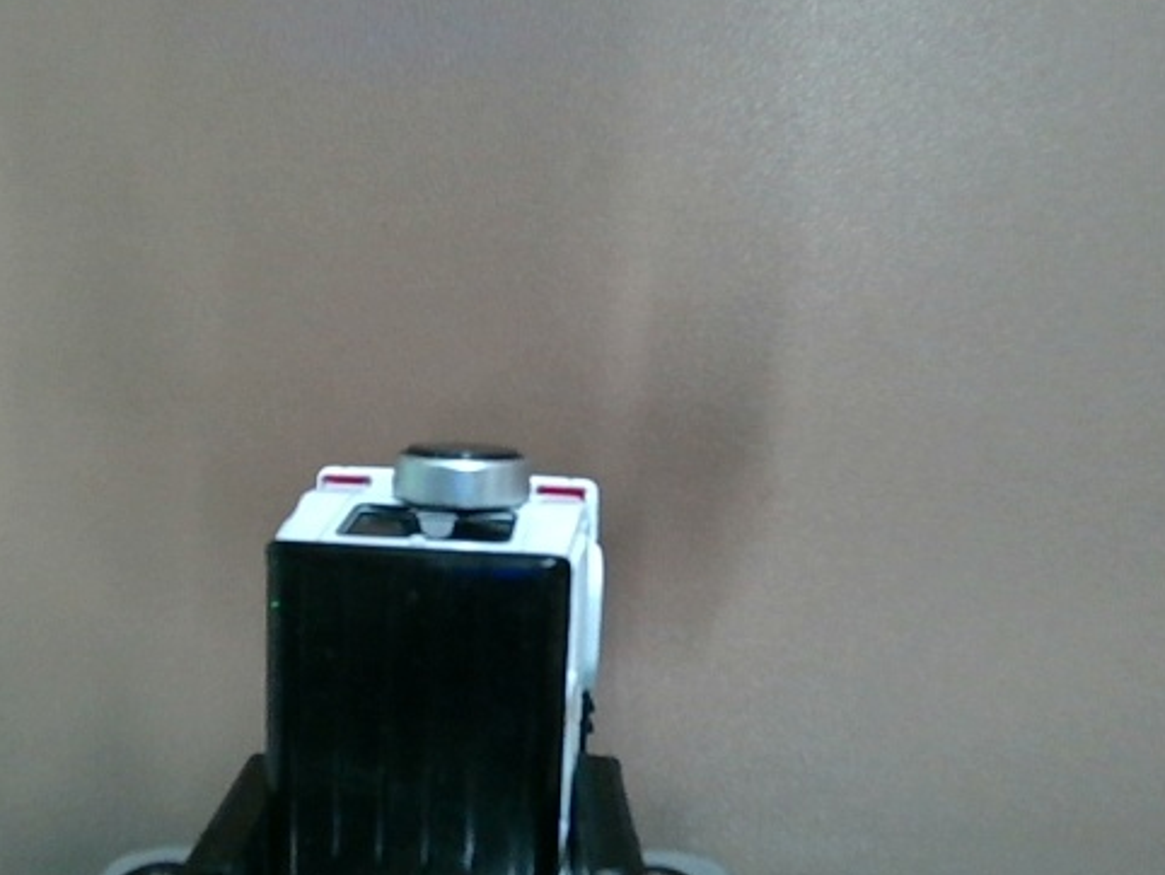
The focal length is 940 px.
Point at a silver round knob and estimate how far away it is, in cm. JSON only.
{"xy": [470, 477], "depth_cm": 13.5}
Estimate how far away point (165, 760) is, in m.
0.181
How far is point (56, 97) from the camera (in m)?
0.170
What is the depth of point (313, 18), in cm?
16.4
